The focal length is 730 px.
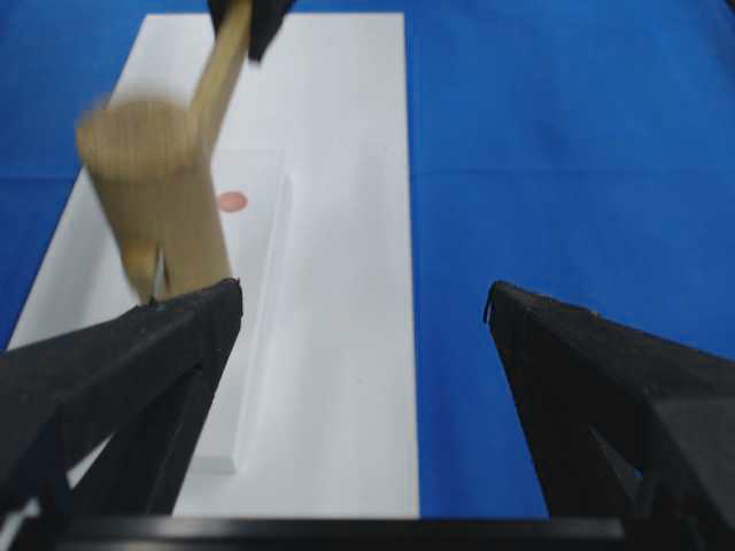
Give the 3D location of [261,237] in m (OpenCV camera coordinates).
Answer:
(-0.055, -0.020, 0.435)

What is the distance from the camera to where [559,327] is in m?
0.123

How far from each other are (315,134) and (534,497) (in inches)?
11.64

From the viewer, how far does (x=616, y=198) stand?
0.487 meters

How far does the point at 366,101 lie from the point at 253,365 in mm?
255

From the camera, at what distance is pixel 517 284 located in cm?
43.7

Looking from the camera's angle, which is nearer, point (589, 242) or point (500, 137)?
point (589, 242)

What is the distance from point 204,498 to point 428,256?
197mm

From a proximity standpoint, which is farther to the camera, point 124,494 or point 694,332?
point 694,332

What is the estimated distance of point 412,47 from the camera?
0.608 meters

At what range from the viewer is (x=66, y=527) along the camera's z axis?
0.301ft

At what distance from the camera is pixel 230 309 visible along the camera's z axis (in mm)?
161

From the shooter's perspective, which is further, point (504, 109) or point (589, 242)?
point (504, 109)

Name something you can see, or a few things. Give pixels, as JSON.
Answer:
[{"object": "blurry hammer", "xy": [161, 196]}]

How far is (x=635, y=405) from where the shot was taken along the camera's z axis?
9.2 cm

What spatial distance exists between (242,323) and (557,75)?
344 millimetres

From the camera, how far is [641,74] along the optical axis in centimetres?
58.3

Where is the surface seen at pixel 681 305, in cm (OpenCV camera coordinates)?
(19.1, 2.0, 42.6)
